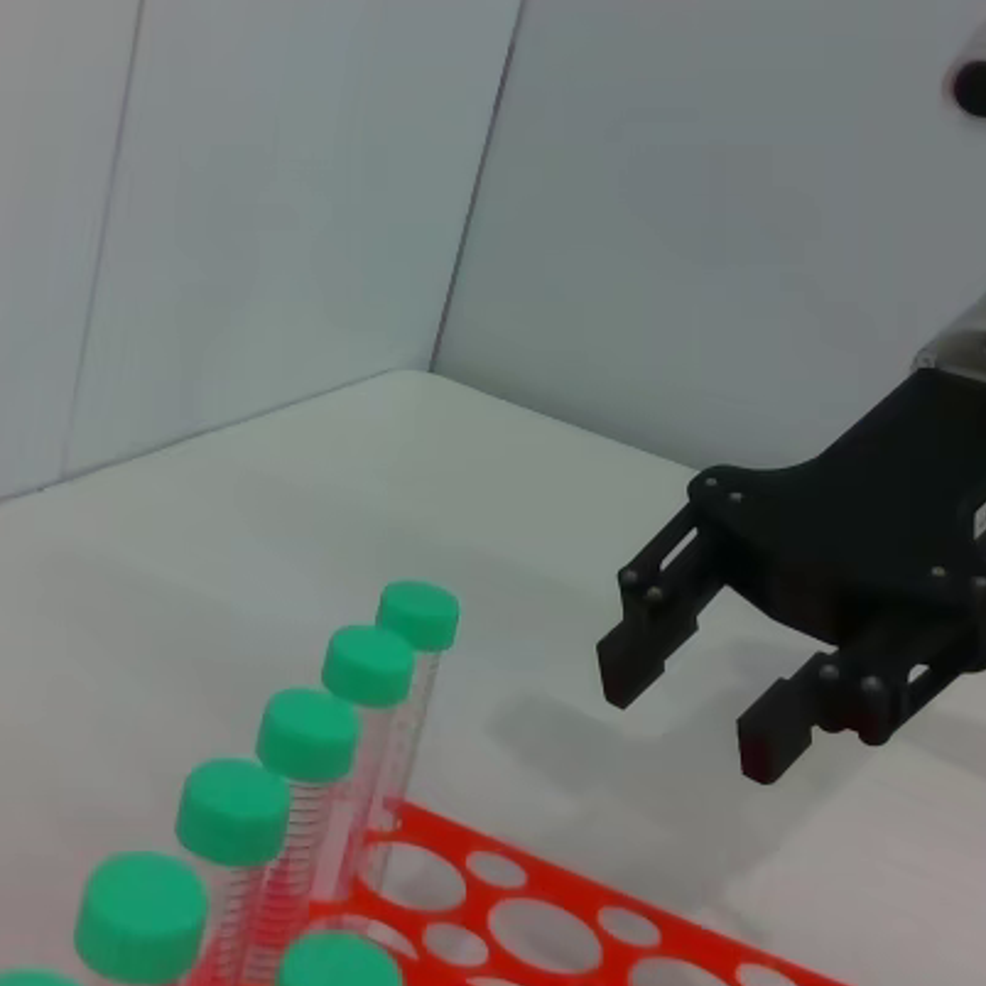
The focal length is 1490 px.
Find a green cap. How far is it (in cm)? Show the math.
Location: (145, 898)
Edge pixels: (81, 904), (202, 934)
Span in the image = √((202 − 81)² + (934 − 904)²) = 125 px
Real span ≈ 2.1 cm
Depth = focal length × real span / span in the image = 1490 × 2.1 / 125 = 25.0 cm
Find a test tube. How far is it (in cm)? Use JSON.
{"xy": [307, 737], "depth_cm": 30.7}
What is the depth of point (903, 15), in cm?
84.9
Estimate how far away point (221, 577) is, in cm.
62.6
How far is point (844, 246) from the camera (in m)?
0.885
